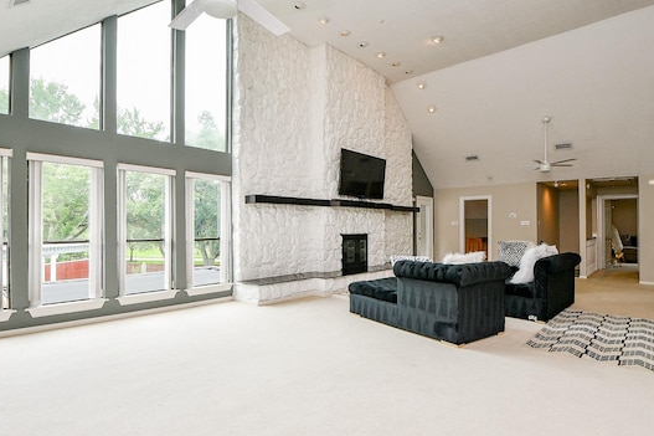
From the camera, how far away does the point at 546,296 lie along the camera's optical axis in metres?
4.78

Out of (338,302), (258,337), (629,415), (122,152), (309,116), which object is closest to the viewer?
(629,415)

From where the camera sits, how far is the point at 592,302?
20.0ft

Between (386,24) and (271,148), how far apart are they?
2.68 meters

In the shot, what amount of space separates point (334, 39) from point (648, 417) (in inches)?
252

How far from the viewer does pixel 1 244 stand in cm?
394

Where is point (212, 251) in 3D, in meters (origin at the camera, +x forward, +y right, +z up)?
(5.90, -1.83, -0.54)

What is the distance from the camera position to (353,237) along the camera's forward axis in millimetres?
7463

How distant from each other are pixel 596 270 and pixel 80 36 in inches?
486

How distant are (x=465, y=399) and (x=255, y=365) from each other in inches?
66.0

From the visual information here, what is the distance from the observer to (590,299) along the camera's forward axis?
6309mm

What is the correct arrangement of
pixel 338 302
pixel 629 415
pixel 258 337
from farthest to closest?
pixel 338 302
pixel 258 337
pixel 629 415

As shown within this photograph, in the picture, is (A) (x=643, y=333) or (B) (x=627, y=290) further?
(B) (x=627, y=290)

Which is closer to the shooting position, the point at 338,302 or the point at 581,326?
the point at 581,326

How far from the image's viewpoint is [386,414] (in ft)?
7.81

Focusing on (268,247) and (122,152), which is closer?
(122,152)

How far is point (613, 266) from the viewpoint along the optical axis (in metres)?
11.7

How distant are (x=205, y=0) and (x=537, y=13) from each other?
5149mm

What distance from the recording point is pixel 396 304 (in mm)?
4423

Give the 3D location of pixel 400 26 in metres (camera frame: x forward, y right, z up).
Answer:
(6.16, 1.15, 3.05)

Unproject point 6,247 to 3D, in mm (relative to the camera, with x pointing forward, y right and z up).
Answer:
(3991, -3566, -331)

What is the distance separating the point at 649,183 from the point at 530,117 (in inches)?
116

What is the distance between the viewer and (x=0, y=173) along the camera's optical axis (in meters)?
3.96
